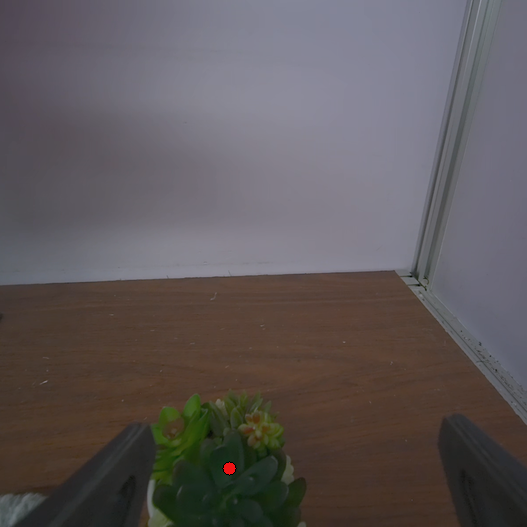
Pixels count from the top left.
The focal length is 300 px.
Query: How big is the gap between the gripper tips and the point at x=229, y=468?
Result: 68 millimetres
